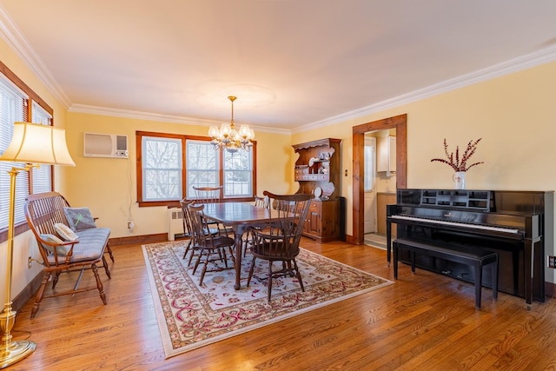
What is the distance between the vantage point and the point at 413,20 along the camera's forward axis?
208cm

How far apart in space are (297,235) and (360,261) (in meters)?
1.49

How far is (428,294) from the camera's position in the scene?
8.84ft

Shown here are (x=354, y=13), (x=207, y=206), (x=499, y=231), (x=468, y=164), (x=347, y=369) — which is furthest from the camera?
(x=207, y=206)

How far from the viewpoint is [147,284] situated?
116 inches

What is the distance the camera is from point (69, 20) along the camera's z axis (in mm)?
2086

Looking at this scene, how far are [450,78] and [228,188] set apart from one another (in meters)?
4.42

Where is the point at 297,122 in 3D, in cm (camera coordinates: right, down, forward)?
(43, -139, 574)

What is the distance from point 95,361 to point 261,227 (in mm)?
1754

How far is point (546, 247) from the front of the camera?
260 cm

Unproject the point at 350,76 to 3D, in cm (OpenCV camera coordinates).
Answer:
(89, -134, 320)

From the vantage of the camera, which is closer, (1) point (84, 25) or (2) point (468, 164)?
(1) point (84, 25)

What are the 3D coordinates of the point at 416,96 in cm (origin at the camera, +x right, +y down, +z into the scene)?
(201, -129, 376)

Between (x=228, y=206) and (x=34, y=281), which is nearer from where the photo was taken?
(x=34, y=281)

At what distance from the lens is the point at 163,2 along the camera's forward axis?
186cm

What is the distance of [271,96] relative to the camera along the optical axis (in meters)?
3.91

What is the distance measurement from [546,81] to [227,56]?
325 centimetres

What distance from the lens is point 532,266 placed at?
235cm

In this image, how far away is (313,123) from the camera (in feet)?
19.0

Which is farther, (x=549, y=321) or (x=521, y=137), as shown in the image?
(x=521, y=137)

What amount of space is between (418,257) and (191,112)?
14.5 feet

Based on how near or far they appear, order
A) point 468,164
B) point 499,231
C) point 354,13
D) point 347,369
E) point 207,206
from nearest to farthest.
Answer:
point 347,369
point 354,13
point 499,231
point 468,164
point 207,206

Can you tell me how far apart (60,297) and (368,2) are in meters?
3.81
